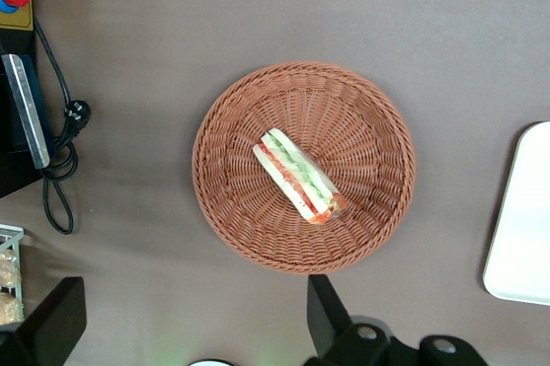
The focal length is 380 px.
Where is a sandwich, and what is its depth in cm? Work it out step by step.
Position in the image: (299, 176)
Endpoints: (281, 189), (314, 162)
Size in the image = sqrt((314 - 281)^2 + (189 - 162)^2) = 43 px
Physical size ≈ 5.2 cm
Depth = focal length * physical size / size in the image = 380 * 5.2 / 43 = 46.0 cm
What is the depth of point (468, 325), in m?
0.59
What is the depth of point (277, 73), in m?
0.48
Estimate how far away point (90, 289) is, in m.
0.68
